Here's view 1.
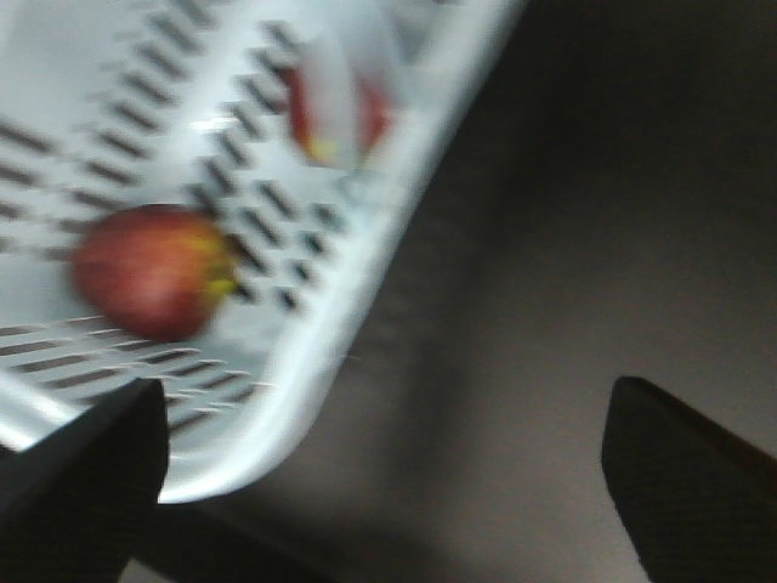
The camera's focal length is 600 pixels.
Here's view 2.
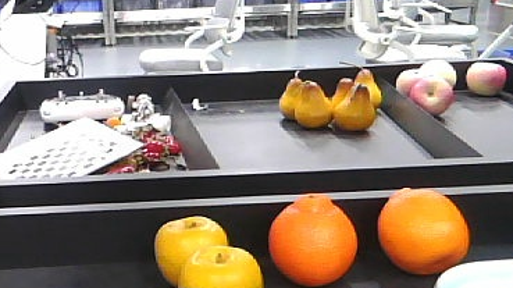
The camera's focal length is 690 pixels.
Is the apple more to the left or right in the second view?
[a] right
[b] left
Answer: a
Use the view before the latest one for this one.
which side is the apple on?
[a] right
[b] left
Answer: b
